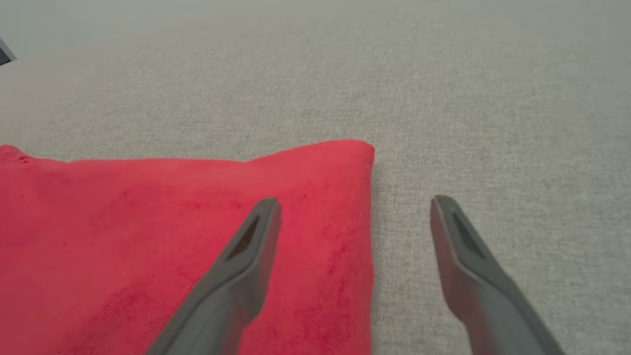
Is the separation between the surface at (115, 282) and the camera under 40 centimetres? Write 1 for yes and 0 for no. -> 1
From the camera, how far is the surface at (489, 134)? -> About 18.6 centimetres from the camera.
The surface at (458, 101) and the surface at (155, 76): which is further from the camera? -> It's the surface at (155, 76).
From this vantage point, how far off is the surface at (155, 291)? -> Its depth is about 14.7 centimetres.
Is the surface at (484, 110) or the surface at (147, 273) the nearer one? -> The surface at (147, 273) is in front.
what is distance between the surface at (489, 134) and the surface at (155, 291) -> Close to 16.6 centimetres.
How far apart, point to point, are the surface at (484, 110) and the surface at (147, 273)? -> Looks like 18.1 centimetres.
